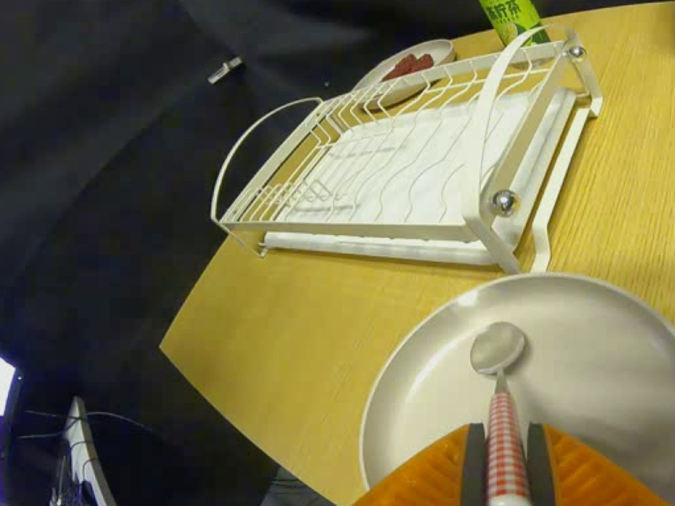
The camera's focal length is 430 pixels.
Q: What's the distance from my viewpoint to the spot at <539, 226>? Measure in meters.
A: Around 0.253 m.
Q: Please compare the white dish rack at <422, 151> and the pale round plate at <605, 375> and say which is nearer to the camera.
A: It's the pale round plate.
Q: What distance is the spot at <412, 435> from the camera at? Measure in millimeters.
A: The camera is 238 mm from the spot at <412, 435>.
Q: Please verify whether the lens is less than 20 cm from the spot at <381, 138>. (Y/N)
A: N
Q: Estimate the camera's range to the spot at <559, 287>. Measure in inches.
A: That's 8.3 in.
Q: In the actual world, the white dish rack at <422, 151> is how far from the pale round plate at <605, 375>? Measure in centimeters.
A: 35.2 cm or so.
